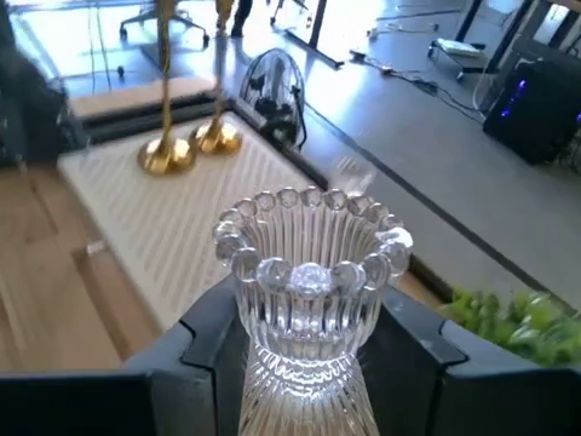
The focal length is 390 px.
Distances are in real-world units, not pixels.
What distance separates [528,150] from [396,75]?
121.5 cm

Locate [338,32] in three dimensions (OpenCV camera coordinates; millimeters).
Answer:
(453, -1784, 3781)

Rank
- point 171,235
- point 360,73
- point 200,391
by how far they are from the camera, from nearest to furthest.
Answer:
point 200,391, point 171,235, point 360,73

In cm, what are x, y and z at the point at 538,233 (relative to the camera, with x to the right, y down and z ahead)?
(133.2, 8.2, 218.1)

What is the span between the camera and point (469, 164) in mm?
2559

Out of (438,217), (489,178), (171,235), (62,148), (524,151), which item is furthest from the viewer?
(524,151)

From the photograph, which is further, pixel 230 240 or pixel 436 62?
pixel 436 62

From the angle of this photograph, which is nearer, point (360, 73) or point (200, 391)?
point (200, 391)

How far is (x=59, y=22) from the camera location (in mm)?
2878

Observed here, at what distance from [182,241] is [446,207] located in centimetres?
206.4

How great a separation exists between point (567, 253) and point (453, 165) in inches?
30.74

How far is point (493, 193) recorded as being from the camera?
237.5cm

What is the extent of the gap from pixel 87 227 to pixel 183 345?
56.8cm

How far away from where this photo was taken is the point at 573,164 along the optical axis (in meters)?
2.715

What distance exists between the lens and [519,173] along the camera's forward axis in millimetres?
2580

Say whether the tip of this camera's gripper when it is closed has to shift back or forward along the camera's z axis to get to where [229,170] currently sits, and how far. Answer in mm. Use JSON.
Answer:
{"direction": "forward", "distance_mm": 353}

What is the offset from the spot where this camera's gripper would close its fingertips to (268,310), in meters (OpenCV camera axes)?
(-0.008, 0.000, -0.032)

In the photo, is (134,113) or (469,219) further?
(469,219)

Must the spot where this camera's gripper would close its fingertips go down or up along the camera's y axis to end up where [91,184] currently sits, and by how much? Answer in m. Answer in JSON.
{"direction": "up", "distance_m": 0.054}

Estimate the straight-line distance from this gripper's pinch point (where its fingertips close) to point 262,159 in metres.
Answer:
0.391

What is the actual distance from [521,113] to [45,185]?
9.573ft

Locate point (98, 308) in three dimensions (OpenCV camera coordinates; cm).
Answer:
(-23.8, 11.2, 47.0)

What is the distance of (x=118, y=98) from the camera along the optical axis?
78.5 cm

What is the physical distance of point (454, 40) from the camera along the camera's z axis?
3.883 meters

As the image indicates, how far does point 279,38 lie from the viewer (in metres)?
3.496

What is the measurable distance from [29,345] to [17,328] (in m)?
0.029

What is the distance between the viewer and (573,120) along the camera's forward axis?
246.8 cm
